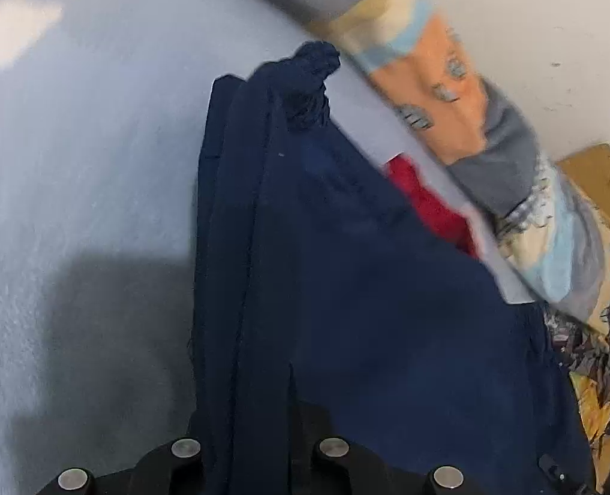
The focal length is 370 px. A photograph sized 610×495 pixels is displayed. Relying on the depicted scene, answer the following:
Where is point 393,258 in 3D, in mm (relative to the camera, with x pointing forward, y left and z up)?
(257, -63, -7)

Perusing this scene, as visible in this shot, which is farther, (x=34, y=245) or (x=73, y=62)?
(x=73, y=62)

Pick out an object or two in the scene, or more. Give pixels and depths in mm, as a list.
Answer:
- dark navy garment (370,298): 222 mm
- rolled patchwork quilt (442,77): 417 mm

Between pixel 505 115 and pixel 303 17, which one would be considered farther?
pixel 505 115

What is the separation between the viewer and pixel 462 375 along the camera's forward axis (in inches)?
9.91

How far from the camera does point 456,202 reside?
1.667 ft

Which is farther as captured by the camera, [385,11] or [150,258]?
[385,11]

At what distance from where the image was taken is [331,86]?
1.218 feet

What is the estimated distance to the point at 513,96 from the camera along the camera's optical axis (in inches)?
37.82

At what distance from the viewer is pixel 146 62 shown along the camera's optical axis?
0.681 ft

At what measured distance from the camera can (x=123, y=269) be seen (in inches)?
5.83

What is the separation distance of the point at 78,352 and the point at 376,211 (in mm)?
216

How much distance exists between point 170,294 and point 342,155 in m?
0.165

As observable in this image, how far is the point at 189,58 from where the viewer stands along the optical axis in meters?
0.237

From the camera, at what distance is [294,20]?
39.2 centimetres

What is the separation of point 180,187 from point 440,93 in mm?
373

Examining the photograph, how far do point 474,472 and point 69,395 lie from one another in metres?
0.273

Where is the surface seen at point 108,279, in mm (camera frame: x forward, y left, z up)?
(141, 83, -13)
